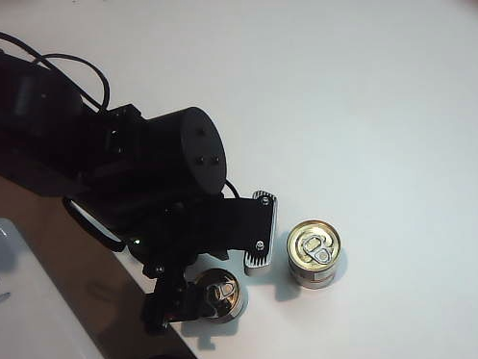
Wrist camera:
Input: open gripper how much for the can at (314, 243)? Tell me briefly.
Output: Somewhere near 0.05 metres.
